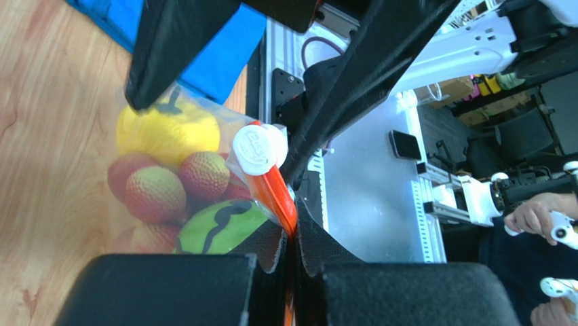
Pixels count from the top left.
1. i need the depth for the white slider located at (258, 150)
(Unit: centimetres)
9.7 centimetres
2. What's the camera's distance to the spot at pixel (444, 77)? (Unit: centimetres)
37.7 centimetres
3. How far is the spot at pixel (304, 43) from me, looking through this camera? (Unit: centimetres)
61.3 centimetres
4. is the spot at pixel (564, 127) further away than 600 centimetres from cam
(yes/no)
no
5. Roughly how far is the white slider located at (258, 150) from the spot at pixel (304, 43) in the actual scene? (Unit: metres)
0.575 metres
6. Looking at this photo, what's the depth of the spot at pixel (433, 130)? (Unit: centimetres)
336.1 centimetres
